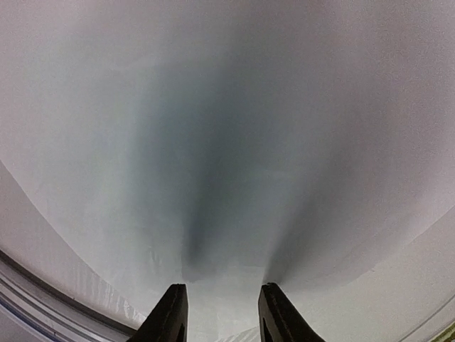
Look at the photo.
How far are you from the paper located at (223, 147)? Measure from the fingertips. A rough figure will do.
6 centimetres
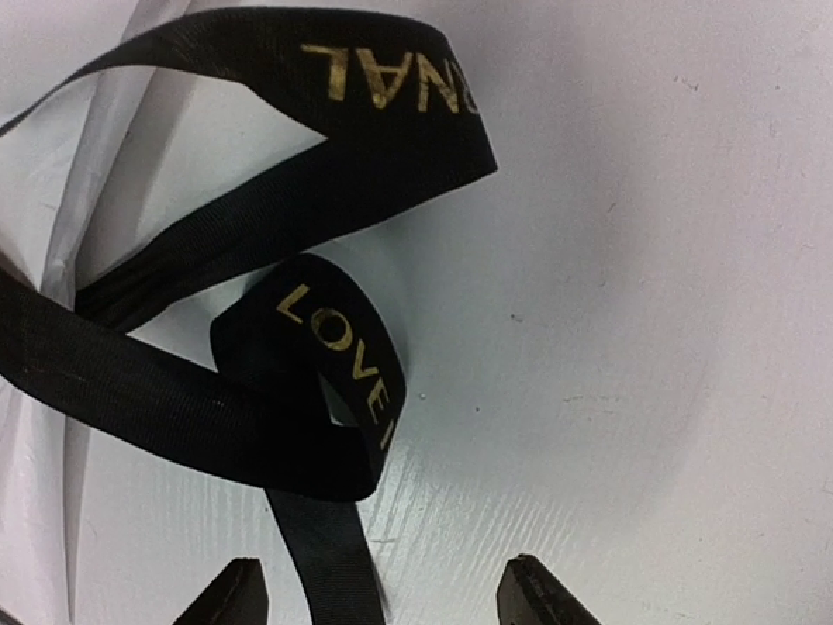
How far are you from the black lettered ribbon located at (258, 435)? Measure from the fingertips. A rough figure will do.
4 centimetres
